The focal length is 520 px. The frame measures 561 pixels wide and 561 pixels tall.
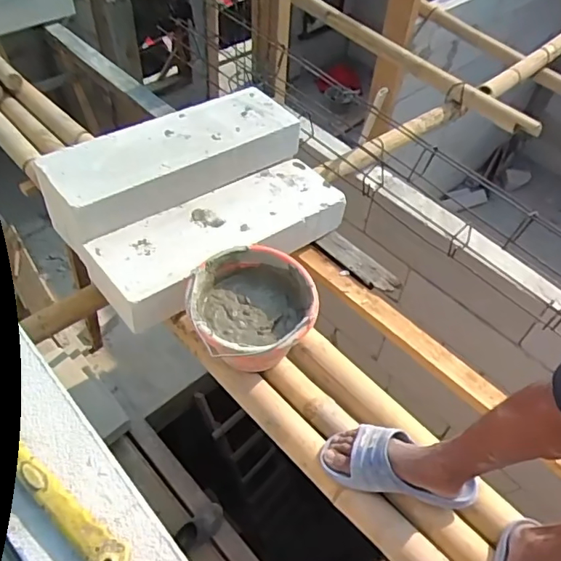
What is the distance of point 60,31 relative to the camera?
180.2cm

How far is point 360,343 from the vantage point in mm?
2130

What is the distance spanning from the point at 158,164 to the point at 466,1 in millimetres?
1782

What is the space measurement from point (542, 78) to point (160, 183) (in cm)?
152.6

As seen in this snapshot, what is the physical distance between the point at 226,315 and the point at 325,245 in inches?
15.33

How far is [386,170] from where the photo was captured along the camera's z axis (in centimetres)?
156.1

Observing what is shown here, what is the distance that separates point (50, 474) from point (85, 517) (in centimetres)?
5.2

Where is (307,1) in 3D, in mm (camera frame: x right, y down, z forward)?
(109, -1114, 2085)

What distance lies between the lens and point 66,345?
8.563ft

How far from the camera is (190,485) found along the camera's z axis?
2.337 m

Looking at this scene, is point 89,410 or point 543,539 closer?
point 543,539

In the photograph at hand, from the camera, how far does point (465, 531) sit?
89.1 centimetres

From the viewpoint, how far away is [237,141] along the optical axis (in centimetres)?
117.2

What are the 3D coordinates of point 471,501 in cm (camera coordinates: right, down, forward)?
(32.6, 37.7, 89.3)

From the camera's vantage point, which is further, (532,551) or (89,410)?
(89,410)

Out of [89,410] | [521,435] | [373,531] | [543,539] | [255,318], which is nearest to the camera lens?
[521,435]

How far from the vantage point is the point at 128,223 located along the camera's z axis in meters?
1.100

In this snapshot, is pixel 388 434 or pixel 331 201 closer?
pixel 388 434

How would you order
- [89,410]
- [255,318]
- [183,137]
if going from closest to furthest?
[255,318] → [183,137] → [89,410]

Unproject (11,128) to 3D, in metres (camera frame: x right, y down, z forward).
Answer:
(-0.764, -0.432, 1.484)

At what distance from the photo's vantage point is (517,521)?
88.3 cm

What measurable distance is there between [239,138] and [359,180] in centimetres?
46.7

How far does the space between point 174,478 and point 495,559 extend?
1.738 metres
